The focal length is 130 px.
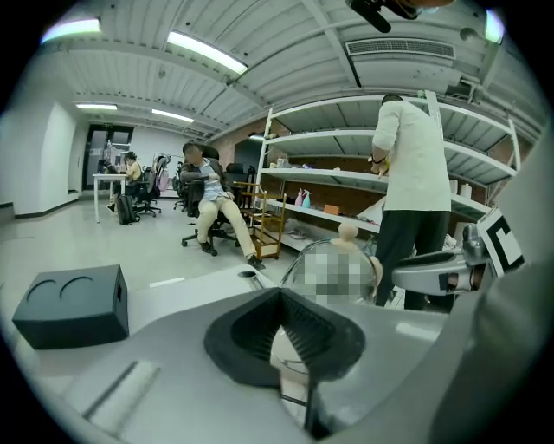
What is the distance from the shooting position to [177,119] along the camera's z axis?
2.807 metres

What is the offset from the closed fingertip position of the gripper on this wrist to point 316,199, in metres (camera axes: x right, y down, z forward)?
(0.571, -0.411, 1.808)

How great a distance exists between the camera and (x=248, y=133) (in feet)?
9.562

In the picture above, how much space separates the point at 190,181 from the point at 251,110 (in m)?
3.042

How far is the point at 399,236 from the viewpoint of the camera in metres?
0.518

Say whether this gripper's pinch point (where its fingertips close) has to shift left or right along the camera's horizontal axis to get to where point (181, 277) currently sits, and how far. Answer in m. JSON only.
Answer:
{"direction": "left", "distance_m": 0.729}

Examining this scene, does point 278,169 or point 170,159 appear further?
point 170,159

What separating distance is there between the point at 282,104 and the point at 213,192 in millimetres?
2267

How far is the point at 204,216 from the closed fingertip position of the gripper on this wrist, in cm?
116.3

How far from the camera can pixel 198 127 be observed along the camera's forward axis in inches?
133.70

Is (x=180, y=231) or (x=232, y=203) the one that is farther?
(x=180, y=231)

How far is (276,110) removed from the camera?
222.1 centimetres

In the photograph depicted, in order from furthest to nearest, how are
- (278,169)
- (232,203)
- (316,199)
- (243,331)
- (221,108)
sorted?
(221,108)
(316,199)
(278,169)
(232,203)
(243,331)

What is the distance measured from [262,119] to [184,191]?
2455mm

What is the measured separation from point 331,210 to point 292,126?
1526 mm

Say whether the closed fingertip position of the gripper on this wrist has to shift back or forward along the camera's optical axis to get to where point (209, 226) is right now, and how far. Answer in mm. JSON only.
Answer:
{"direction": "forward", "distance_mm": 1031}

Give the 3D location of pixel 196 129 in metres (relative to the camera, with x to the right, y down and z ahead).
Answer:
(-2.728, -3.129, 3.430)

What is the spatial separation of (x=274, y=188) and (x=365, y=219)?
167.0cm

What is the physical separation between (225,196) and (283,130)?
1.877 metres

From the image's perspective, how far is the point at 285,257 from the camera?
148.0 centimetres

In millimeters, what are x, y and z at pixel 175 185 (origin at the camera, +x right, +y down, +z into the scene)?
(-2846, -1040, 3003)

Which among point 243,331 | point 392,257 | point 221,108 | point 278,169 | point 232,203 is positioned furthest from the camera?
point 221,108

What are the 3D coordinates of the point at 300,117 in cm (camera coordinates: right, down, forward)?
(30.8, -142.9, 148.3)

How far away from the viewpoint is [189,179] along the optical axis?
1034 mm

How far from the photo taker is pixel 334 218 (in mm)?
1169

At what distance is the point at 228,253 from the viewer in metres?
1.335

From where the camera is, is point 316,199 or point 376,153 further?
point 316,199
